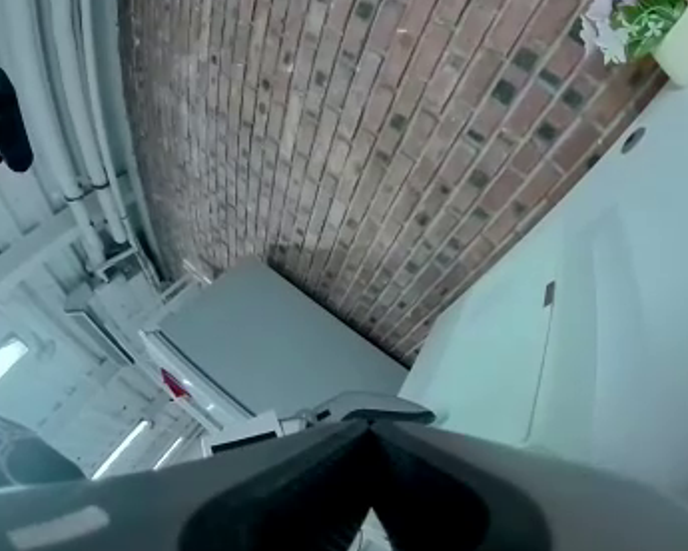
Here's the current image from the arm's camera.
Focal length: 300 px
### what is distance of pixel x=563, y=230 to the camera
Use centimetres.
That's 46.9 cm.

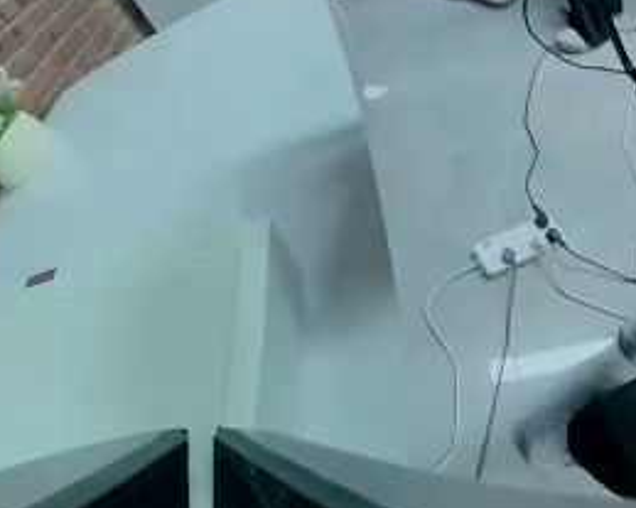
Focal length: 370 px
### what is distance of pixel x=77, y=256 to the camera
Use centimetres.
That's 31.1 cm.

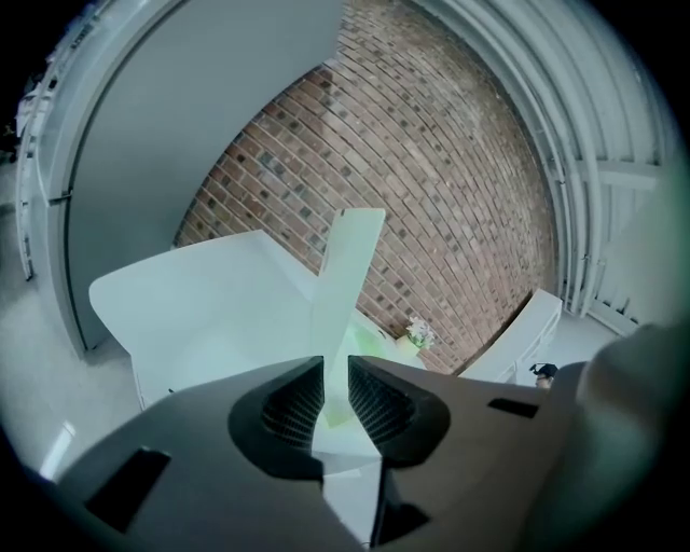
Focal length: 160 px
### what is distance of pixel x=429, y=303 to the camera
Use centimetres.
That's 86.9 cm.

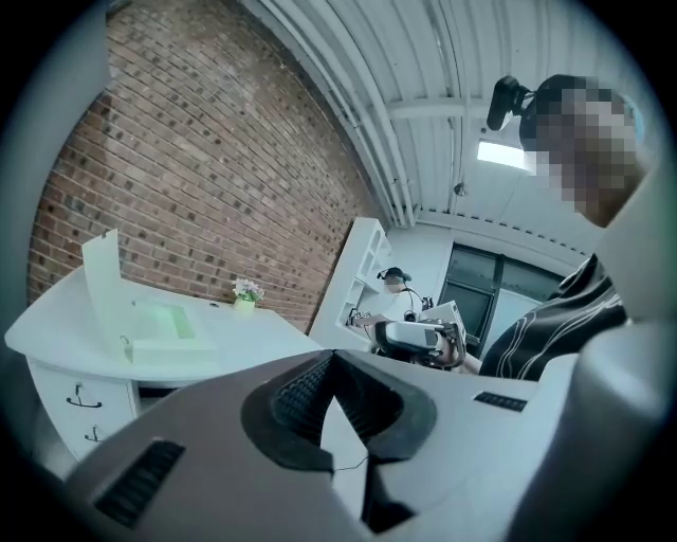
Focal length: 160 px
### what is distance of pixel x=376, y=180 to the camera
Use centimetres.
That's 199.0 cm.

